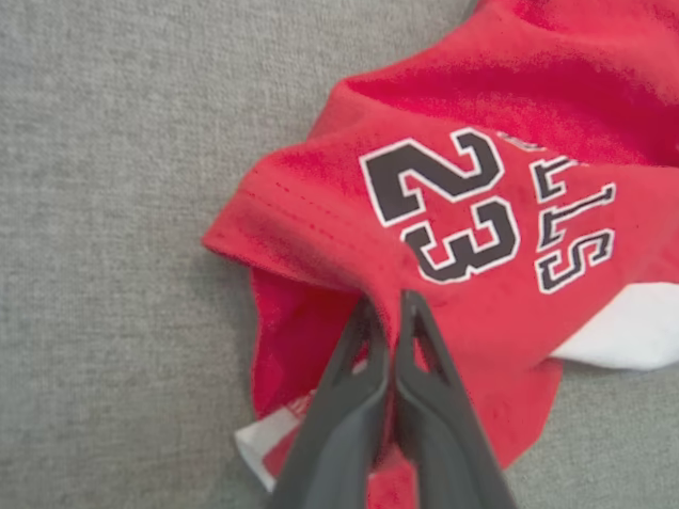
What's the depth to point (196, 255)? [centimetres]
12.5 cm
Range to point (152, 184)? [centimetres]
12.5 cm
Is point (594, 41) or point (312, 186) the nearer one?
point (312, 186)
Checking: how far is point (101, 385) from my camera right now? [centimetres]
11.0 cm
